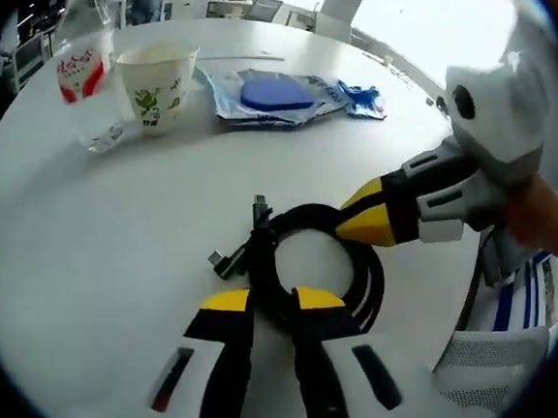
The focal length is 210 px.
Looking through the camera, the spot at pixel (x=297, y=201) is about 17.1 cm away.
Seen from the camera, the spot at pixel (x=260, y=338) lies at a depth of 10.9 cm.
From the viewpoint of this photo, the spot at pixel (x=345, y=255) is 15.7 cm away.
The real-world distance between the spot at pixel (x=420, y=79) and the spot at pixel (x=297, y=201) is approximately 235.9 cm.
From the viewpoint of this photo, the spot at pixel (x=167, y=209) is 13.2 cm away.
